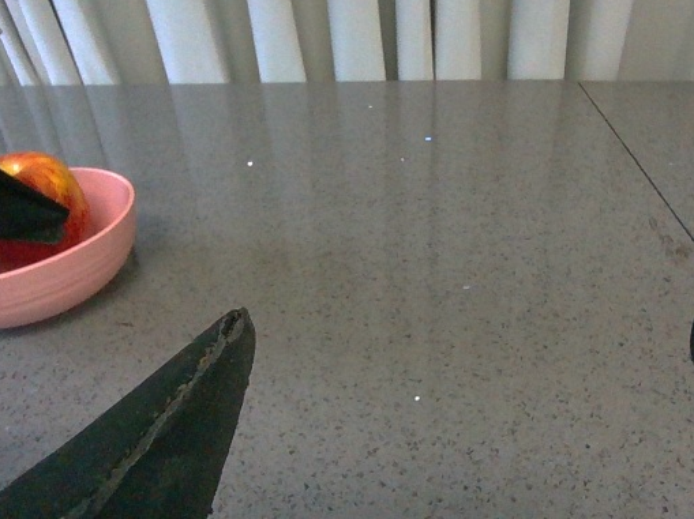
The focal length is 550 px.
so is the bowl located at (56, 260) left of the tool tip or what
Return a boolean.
true

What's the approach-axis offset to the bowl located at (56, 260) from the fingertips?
160 mm

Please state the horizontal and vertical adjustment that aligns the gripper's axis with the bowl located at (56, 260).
left: 202 mm, down: 106 mm

